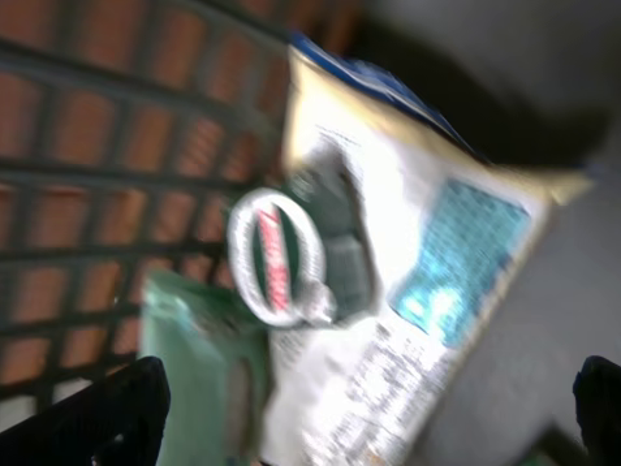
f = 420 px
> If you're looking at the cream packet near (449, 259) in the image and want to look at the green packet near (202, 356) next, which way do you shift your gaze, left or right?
left
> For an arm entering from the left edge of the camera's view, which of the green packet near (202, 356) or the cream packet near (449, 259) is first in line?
the green packet
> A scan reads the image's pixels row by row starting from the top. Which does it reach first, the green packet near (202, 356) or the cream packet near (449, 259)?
the cream packet
